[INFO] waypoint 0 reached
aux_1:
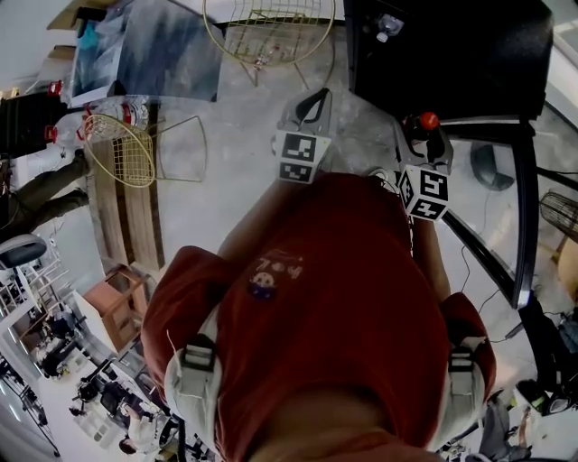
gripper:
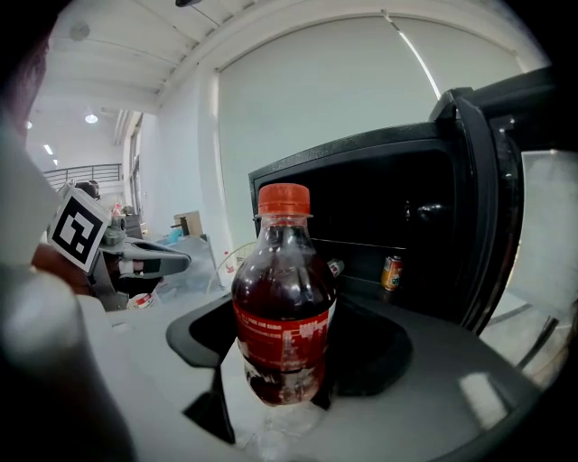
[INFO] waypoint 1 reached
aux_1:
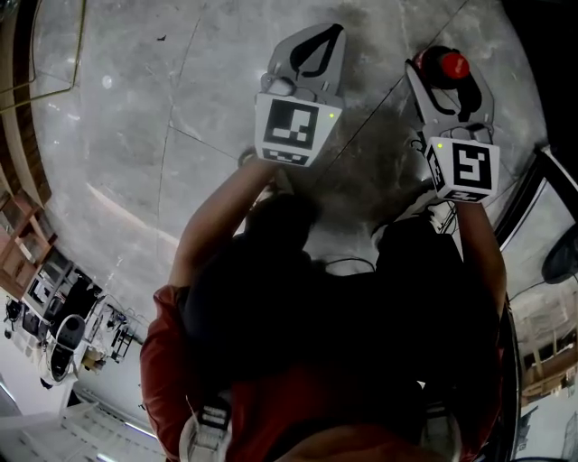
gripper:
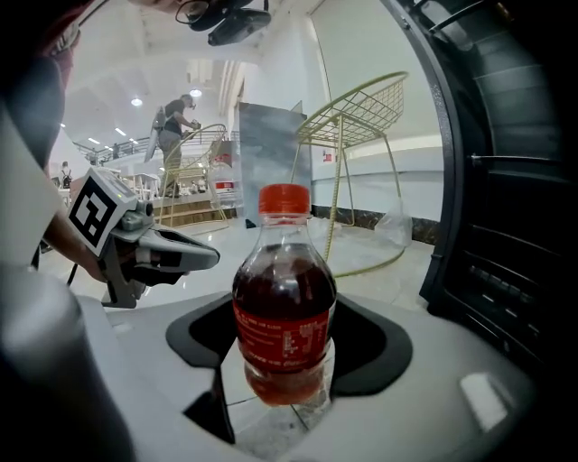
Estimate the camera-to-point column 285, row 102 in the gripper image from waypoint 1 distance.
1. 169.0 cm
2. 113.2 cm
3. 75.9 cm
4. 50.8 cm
2.
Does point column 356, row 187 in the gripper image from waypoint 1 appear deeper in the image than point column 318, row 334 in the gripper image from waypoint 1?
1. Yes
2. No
1.
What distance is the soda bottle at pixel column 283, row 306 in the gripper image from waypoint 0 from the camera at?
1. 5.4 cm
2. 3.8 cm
1.
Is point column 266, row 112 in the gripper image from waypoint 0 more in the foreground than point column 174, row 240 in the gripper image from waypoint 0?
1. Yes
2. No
1.
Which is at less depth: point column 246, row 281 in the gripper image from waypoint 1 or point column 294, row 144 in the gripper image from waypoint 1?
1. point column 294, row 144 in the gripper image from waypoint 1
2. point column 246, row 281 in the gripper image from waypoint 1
2.
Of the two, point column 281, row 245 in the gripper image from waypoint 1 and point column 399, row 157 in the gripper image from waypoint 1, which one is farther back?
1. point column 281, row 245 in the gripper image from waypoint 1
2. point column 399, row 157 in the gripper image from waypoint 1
2.
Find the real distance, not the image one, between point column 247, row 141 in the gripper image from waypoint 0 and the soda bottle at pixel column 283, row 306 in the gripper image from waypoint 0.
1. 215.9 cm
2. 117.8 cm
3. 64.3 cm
2.
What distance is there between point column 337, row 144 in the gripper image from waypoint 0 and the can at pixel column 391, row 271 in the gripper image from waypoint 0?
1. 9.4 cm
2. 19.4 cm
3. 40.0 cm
3.
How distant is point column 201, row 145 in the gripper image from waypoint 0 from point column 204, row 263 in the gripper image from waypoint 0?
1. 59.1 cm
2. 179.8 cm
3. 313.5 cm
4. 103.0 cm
4.
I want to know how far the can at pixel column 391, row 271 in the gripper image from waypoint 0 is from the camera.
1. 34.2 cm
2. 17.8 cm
1.
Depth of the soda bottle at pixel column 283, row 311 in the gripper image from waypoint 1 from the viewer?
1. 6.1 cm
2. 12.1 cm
1.
